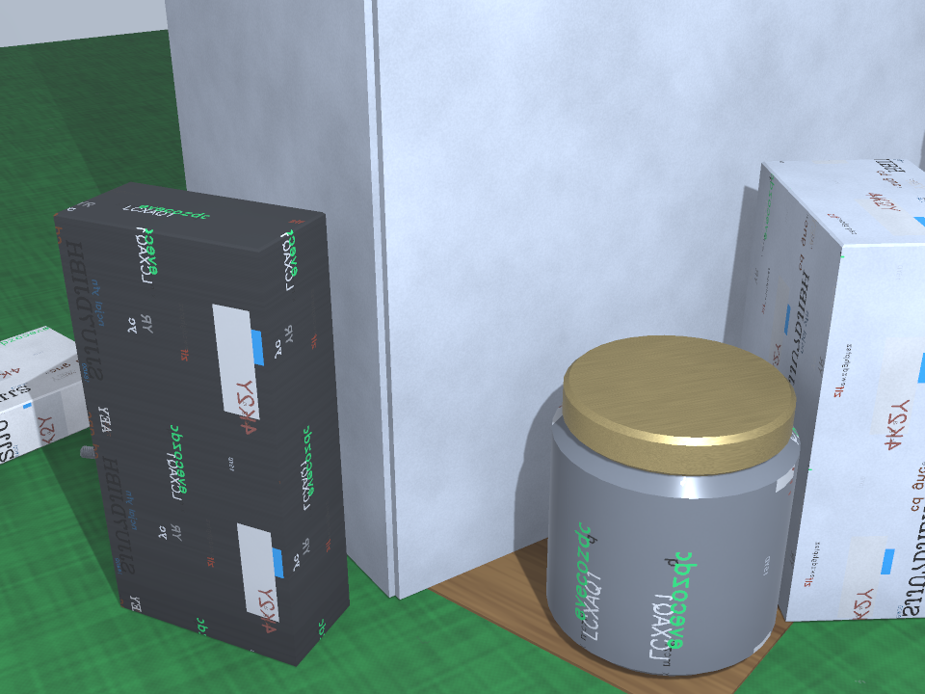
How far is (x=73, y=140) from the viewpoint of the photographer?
107.2 cm

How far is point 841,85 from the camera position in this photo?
1.610ft

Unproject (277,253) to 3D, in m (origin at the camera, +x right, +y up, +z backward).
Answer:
(-0.058, 0.029, -0.356)

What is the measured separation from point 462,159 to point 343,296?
0.069 meters

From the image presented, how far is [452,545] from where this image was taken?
0.458 m

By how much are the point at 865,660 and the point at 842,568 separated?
3.4cm

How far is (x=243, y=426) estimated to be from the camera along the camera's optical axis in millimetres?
380

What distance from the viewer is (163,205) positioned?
0.384 m

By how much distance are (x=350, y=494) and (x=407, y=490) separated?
0.037 m

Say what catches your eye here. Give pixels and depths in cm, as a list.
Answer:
- box (847, 377): 39.1 cm

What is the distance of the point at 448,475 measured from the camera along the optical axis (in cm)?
44.2

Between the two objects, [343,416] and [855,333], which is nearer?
[855,333]

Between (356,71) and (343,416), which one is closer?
(356,71)

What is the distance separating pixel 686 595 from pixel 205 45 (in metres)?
0.291

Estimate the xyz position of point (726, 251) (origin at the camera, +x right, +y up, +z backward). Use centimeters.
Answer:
(11.4, 4.1, -48.8)

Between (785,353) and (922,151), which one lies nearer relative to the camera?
(785,353)

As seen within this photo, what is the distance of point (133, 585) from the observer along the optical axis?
1.446 ft

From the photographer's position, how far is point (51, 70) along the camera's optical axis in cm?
134.8
